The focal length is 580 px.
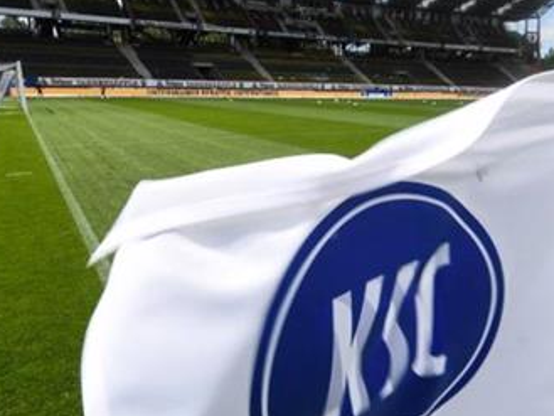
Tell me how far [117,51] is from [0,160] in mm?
42895

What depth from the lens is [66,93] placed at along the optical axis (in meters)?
41.5

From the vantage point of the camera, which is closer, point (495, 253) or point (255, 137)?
point (495, 253)

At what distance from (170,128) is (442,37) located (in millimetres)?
55936

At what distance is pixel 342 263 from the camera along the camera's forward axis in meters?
0.94

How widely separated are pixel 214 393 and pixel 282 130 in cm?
1627

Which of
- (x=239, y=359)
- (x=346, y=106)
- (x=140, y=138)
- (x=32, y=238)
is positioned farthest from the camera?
(x=346, y=106)

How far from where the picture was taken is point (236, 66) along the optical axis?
54.3 m

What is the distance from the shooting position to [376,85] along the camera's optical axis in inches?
2141

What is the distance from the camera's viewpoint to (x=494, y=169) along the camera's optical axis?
3.16 feet

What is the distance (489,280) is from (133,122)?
19.2m

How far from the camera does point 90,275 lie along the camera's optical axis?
17.6 feet

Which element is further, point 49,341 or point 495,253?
point 49,341

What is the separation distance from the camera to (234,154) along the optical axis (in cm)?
1217

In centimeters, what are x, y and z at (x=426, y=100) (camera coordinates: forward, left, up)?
(4238, -1138, 812)

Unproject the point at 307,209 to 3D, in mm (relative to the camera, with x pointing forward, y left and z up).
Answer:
(917, -52, -3)

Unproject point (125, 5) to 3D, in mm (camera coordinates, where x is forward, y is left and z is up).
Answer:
(53939, 12513, 17361)

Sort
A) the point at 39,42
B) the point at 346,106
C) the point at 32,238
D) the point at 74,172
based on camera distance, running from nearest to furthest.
the point at 32,238 → the point at 74,172 → the point at 346,106 → the point at 39,42

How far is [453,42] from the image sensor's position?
214ft

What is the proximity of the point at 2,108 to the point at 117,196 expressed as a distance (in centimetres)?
2243

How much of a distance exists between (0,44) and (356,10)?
33.8m

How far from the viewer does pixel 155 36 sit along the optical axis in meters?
57.1

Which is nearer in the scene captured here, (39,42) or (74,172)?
(74,172)
